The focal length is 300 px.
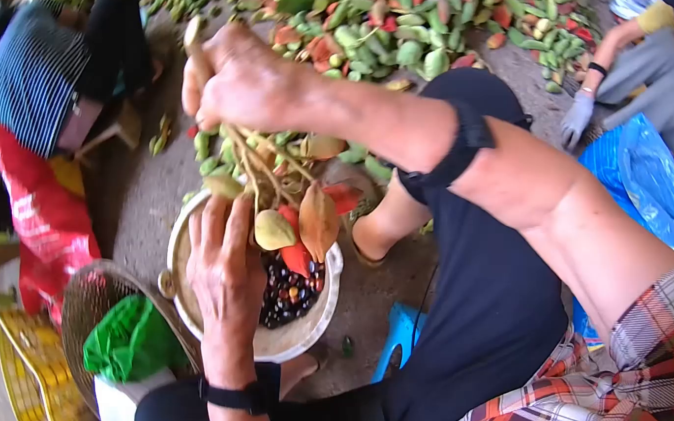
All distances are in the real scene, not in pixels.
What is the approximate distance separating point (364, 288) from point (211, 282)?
0.52m

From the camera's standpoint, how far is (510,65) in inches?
29.83

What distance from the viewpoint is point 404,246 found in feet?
2.37

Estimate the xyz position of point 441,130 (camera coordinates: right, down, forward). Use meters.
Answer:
(0.067, -0.053, 0.185)

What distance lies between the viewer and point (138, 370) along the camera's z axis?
54.2 cm

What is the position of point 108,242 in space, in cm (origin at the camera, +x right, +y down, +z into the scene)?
(-73.2, 10.5, 75.7)

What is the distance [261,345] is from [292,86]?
1.626 ft

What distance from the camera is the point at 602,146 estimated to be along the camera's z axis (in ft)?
1.81

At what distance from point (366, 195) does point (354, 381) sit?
1.548ft

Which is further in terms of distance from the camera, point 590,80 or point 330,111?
point 590,80

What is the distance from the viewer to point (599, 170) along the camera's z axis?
0.55 meters

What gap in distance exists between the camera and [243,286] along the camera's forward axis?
0.25 m

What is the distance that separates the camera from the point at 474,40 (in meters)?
0.77

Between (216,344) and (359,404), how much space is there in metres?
0.20

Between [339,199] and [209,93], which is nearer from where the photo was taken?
[209,93]

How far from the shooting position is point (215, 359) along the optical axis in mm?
250

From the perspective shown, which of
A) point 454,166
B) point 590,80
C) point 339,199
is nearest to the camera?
point 454,166

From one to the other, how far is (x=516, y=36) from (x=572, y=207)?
0.91 m

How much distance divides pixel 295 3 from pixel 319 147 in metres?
0.68

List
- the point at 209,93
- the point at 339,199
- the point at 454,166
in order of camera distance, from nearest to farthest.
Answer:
the point at 209,93, the point at 454,166, the point at 339,199

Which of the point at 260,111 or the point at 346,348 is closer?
the point at 260,111

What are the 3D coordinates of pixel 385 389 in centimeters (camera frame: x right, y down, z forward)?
(5.3, 22.2, 32.3)

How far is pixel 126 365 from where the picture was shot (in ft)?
1.48
